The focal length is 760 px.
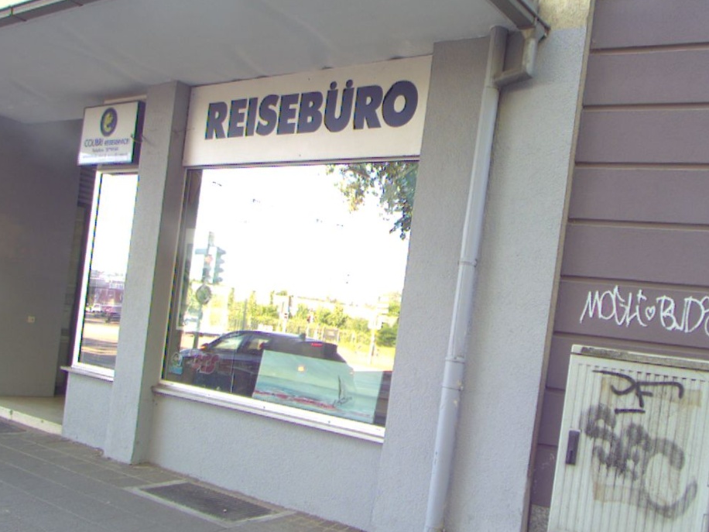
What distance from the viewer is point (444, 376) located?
4634 millimetres

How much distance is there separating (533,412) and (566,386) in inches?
9.2

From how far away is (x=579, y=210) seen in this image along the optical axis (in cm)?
433

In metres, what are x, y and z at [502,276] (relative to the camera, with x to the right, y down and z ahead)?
(0.88, 0.07, 4.47)

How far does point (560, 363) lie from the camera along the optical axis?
4.26 metres

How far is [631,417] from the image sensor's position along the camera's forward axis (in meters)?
3.72

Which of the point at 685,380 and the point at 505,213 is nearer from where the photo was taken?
the point at 685,380

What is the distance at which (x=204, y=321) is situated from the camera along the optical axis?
6401 mm

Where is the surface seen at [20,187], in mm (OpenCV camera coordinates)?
(-3843, -850, 9113)

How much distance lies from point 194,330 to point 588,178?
11.6 feet

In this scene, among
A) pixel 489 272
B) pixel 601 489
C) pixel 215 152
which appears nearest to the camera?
pixel 601 489

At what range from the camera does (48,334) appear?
9.42 m

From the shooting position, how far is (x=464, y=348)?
4.48m

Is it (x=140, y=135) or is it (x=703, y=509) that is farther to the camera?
(x=140, y=135)

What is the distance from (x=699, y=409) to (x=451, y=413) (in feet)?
4.53

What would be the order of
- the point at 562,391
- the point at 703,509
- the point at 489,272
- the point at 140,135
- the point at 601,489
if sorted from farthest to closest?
the point at 140,135, the point at 489,272, the point at 562,391, the point at 601,489, the point at 703,509

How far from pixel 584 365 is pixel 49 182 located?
7463mm

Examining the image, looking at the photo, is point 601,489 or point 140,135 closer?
point 601,489

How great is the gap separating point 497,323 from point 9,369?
6.76 metres

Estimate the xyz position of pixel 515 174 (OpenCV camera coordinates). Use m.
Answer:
(0.95, -0.51, 4.55)

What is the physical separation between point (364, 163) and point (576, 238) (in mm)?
1790

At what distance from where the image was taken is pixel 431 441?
463 centimetres

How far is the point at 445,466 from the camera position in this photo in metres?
4.39
